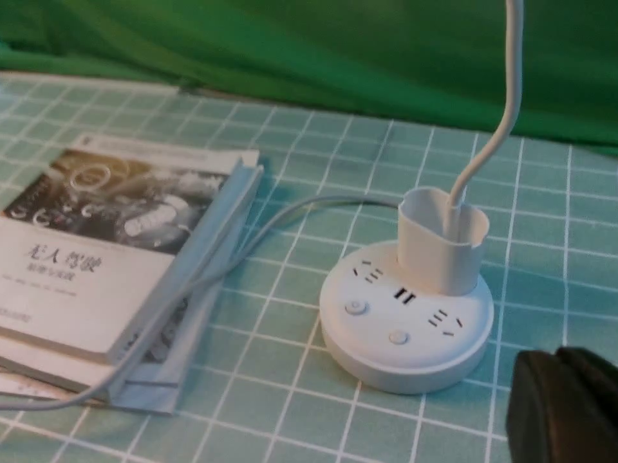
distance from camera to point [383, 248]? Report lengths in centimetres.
It's roughly 48.3 centimetres from the lens.
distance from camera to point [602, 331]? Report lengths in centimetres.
It's roughly 44.5 centimetres from the lens.
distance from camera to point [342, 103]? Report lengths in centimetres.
It's roughly 67.3 centimetres from the lens.
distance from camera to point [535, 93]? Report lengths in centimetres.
It's roughly 59.6 centimetres from the lens.
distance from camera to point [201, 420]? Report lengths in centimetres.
It's roughly 41.9 centimetres from the lens.
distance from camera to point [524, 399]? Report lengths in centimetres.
It's roughly 10.9 centimetres from the lens.
